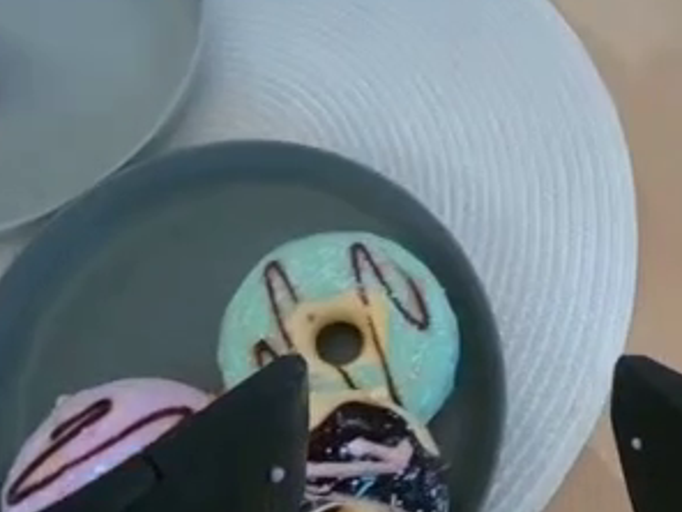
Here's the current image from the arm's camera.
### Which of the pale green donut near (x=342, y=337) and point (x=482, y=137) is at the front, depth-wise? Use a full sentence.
Comparing the pale green donut near (x=342, y=337) and point (x=482, y=137), the smaller distance from the camera belongs to the pale green donut near (x=342, y=337).

